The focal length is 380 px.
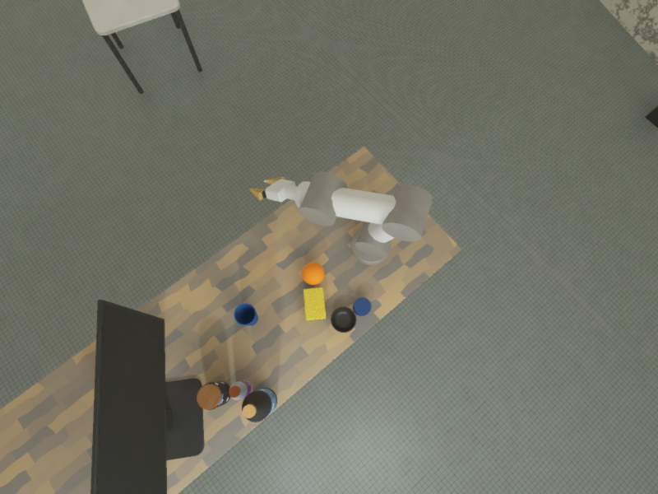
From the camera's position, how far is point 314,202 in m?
1.008

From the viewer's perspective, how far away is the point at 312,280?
1.256m

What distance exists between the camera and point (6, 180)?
214.5 cm

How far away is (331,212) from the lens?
3.351ft

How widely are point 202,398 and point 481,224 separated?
1712 millimetres

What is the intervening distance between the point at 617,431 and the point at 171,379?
6.724 feet

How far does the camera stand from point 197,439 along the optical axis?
1.151 meters

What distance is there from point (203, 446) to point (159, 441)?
155 millimetres

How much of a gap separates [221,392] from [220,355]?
164 millimetres

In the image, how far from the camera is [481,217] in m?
2.164

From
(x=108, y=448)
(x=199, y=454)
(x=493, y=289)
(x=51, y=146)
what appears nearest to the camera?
(x=108, y=448)

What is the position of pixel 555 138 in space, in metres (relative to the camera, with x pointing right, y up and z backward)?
(1.377, 0.657, -2.333)

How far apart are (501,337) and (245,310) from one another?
1389 millimetres

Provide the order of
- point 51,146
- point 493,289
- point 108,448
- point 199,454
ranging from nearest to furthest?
point 108,448 → point 199,454 → point 493,289 → point 51,146

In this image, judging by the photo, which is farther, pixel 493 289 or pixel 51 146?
pixel 51 146

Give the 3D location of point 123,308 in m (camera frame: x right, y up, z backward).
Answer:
(-0.496, -0.148, -0.928)

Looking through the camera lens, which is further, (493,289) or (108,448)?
(493,289)

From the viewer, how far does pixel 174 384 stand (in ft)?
3.917

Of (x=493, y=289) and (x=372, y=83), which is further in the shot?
(x=372, y=83)

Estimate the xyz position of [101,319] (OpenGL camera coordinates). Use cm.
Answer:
(-48.8, -15.4, -82.4)

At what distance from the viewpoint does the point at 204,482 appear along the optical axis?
1.738 metres

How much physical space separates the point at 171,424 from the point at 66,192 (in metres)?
1.624

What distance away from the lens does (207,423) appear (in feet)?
3.850
